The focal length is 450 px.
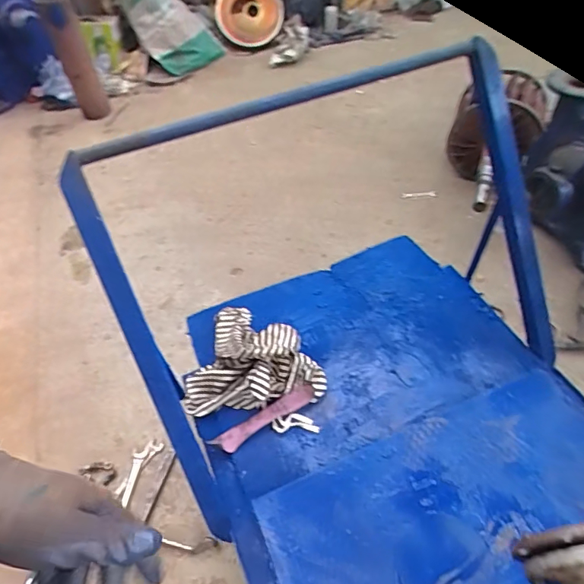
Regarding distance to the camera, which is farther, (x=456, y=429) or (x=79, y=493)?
(x=456, y=429)

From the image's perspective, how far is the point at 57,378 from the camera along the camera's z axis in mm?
1326

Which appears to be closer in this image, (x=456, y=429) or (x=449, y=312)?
(x=456, y=429)

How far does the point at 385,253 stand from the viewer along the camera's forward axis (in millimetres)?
1291

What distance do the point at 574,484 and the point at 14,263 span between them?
1839 millimetres

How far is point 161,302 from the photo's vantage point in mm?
1484

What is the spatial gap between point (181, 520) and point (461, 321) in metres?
0.845

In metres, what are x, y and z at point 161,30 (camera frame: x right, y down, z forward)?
(-0.647, -1.295, 2.210)

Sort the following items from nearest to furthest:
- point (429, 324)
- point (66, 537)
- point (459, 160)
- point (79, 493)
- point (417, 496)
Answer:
point (66, 537)
point (79, 493)
point (417, 496)
point (429, 324)
point (459, 160)

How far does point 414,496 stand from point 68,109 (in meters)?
2.329

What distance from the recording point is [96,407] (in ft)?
4.058

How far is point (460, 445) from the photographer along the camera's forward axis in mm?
908

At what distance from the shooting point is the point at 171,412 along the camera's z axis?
0.833m

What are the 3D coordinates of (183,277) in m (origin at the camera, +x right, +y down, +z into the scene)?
(-0.380, -0.052, 1.564)

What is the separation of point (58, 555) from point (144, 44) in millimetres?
2623

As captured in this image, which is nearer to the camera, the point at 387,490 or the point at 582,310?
the point at 387,490

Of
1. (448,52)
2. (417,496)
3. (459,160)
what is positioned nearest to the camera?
(417,496)

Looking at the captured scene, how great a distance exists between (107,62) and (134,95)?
194 millimetres

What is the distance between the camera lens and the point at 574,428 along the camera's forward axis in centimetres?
92.7

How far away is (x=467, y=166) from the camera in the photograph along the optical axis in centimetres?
204.0

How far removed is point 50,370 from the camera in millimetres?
1349

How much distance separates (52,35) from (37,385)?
5.410 ft

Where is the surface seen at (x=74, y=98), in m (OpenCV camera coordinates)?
(-1.070, -0.950, 2.188)
